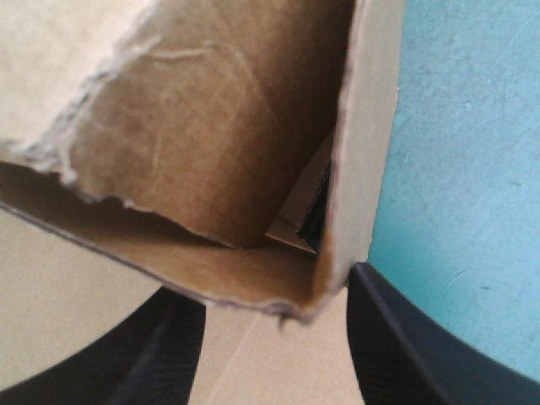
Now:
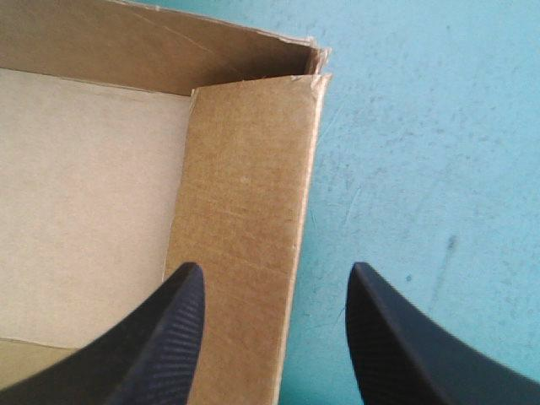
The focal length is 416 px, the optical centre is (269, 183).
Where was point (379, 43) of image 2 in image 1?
out of view
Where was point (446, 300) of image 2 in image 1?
out of view
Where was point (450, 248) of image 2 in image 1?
out of view
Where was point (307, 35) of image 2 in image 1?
out of view
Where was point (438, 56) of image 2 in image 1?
out of view
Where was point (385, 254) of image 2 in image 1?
out of view
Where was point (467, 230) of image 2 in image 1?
out of view
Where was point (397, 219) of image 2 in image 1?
out of view
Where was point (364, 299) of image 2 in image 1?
on the gripper
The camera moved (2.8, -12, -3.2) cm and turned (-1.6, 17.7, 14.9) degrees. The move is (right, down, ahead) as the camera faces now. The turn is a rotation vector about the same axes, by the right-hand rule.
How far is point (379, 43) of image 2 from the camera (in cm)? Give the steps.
Same point in image 1: out of view, so can't triangulate
Depth ≈ 28.0 cm
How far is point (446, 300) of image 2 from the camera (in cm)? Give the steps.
Same point in image 1: out of view, so can't triangulate
Depth ≈ 28.4 cm
